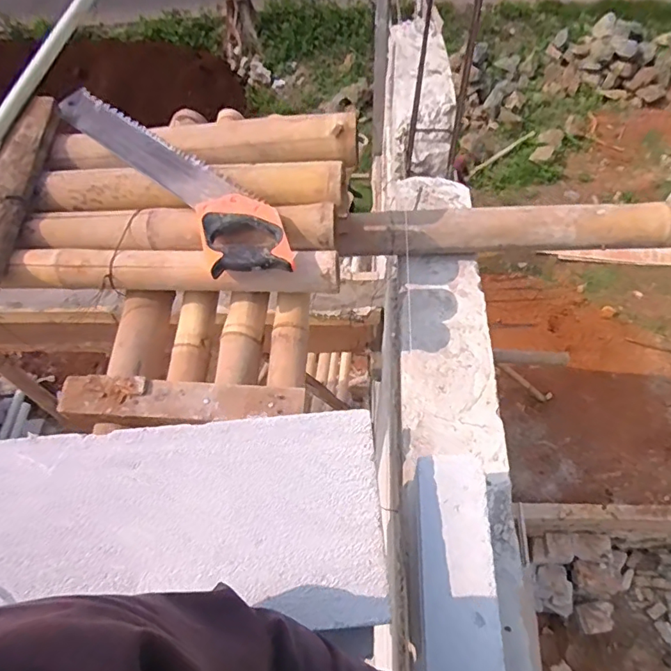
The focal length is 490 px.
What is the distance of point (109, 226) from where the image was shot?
0.766 m

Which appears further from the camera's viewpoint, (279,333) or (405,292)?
(405,292)

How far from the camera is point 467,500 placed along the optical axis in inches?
20.52

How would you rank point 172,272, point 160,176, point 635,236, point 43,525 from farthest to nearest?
1. point 635,236
2. point 160,176
3. point 172,272
4. point 43,525

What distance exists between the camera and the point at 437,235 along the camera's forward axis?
0.923 m

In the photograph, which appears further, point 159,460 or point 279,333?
point 279,333

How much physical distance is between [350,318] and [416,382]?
73.4 cm

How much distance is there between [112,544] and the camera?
0.439 m

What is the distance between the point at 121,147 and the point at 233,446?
0.599 m

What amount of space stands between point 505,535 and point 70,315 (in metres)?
1.590

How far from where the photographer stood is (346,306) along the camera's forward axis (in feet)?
5.016

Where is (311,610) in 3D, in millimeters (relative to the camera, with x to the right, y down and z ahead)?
(-21, 235, 402)

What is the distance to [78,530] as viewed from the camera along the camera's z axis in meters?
0.447

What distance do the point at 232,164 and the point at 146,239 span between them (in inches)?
6.74

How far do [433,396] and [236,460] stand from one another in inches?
16.58

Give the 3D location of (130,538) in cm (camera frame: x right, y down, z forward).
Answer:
(-19.0, 18.8, 44.1)

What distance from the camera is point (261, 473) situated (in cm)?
47.0

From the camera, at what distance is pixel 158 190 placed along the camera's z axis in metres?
0.764

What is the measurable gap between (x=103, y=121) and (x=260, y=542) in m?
0.746

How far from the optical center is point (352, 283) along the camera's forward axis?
1.566 meters

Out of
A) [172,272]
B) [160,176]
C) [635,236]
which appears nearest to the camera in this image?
[172,272]

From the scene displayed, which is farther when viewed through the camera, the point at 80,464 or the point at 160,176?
the point at 160,176

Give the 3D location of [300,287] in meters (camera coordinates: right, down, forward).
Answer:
(-0.048, -0.066, 0.702)
